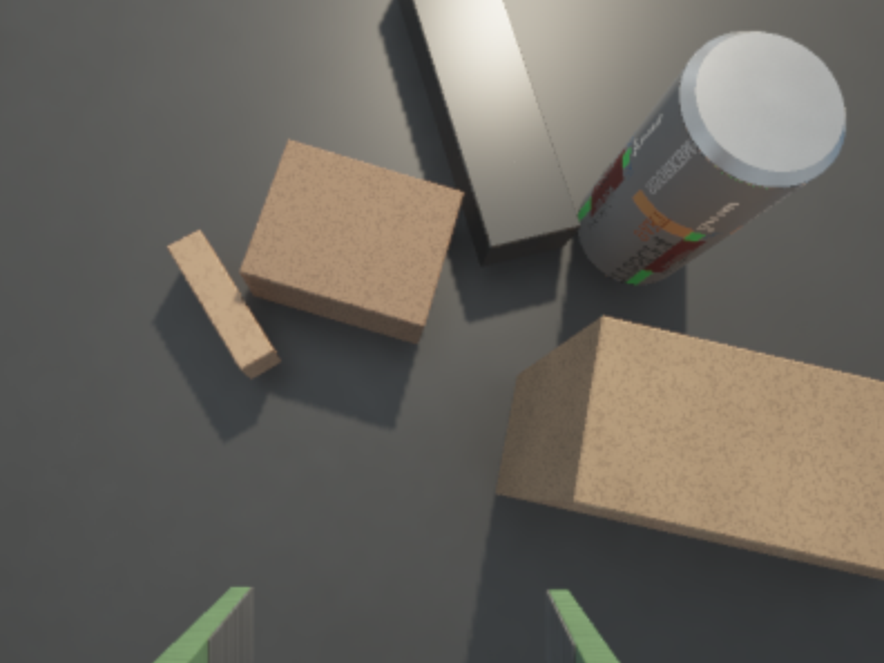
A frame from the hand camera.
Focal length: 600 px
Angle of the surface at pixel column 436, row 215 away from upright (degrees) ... 90
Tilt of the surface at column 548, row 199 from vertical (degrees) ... 90
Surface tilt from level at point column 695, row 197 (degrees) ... 90
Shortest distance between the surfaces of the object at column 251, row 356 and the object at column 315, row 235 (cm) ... 0.5
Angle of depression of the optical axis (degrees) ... 74
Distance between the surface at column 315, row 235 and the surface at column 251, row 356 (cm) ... 6.5
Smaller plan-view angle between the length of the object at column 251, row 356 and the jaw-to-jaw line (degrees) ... 57
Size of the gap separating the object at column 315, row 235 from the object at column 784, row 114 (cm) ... 6.9
